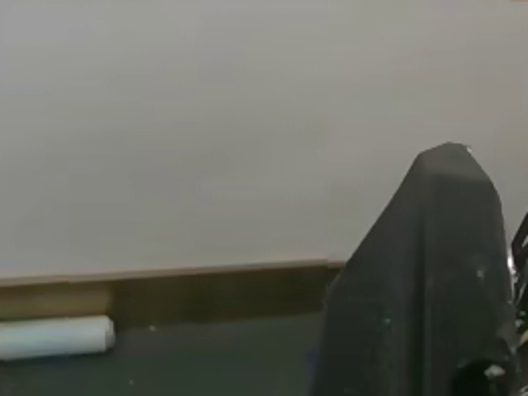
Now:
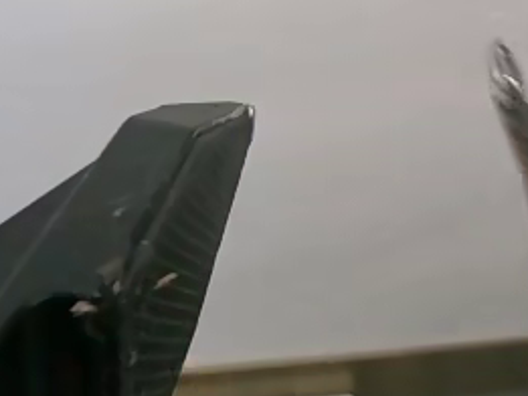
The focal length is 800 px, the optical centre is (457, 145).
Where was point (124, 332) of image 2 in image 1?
on the gripper
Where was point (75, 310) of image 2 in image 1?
on the gripper
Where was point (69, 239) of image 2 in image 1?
on the gripper
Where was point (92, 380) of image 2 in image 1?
on the gripper
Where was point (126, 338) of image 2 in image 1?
on the gripper
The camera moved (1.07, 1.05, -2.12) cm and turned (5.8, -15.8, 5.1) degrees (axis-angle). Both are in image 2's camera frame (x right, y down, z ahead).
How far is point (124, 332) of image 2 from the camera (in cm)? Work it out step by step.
In image 1: it moves with the camera, so can't triangulate
Depth ≈ 6.4 cm
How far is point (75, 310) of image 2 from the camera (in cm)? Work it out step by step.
In image 1: it moves with the camera, so can't triangulate
Depth ≈ 6.2 cm
